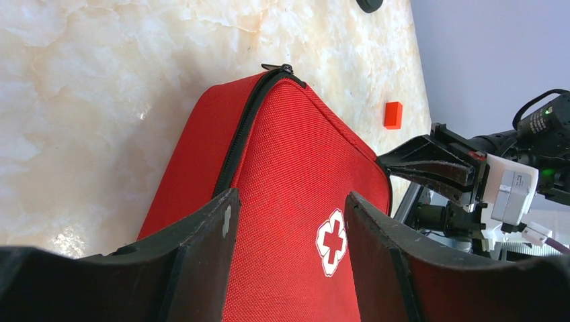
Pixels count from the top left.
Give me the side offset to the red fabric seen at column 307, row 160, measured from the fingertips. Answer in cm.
Right by 1.4 centimetres
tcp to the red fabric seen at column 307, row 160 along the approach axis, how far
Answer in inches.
~2.8 inches
